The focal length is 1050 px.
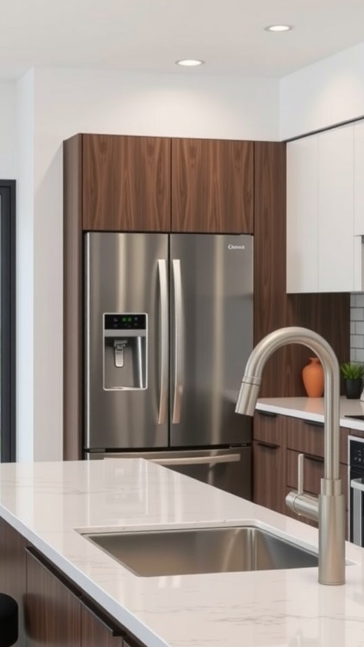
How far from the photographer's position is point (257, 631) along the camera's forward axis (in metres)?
1.62

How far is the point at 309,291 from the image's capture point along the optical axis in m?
5.51

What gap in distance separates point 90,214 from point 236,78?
1.22m

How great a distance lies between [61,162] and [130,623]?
13.8ft

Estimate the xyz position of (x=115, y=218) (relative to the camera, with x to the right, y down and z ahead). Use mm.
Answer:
(-337, -531, 5348)

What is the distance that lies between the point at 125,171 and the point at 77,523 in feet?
10.3

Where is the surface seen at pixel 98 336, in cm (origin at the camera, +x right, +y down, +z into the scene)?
(-42, 6, 532)

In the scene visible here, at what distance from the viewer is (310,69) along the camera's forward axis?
218 inches

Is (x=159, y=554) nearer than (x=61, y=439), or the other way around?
(x=159, y=554)

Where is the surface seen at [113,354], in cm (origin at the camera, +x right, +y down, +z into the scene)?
(-35, 16, 537)

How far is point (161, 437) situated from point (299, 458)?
3.36 metres

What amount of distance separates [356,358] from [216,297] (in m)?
0.91

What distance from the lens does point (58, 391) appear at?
18.6 feet

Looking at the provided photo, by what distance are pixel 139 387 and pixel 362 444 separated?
1.33 meters

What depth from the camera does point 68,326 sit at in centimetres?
558

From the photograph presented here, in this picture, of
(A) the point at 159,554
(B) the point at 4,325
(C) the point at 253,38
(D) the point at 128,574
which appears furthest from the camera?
(B) the point at 4,325

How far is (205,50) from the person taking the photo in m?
5.22

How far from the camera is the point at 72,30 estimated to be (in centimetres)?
483

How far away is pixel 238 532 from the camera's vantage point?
249cm

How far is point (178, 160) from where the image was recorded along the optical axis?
5480mm

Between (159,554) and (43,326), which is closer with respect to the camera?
(159,554)

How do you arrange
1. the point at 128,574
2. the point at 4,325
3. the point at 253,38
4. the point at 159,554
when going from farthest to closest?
the point at 4,325, the point at 253,38, the point at 159,554, the point at 128,574
